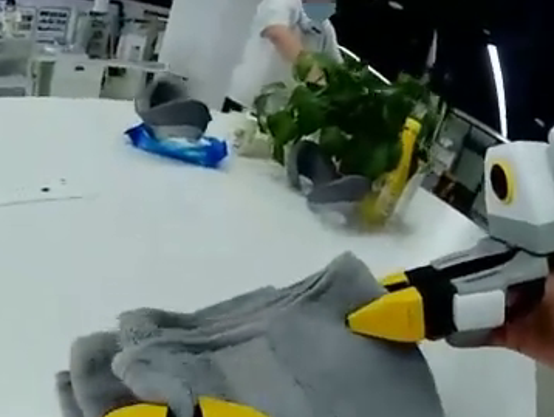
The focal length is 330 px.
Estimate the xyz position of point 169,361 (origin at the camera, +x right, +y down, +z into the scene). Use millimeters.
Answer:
(-41, 61, 115)

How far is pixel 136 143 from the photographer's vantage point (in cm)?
52.0

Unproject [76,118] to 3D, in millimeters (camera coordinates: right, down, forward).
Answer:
(-406, -204, 581)

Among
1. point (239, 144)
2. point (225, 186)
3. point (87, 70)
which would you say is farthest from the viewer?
point (87, 70)

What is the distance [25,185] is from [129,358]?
1.004ft

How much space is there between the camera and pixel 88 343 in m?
0.112

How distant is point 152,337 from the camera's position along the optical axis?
0.404 feet

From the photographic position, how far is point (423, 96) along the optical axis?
0.606m

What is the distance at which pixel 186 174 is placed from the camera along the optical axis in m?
0.482

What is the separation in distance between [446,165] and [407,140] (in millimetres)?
7701

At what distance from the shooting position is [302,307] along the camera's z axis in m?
0.179

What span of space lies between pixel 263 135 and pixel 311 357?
554mm

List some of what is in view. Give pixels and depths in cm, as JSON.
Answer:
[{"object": "grey towel", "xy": [318, 369], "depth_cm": 14.4}]

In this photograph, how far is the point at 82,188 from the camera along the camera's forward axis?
1.093 feet

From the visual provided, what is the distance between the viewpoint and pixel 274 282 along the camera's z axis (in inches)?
12.29

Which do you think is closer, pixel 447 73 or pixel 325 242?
pixel 325 242

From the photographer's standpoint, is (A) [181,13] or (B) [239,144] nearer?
(B) [239,144]

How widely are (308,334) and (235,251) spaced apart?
18.3 centimetres
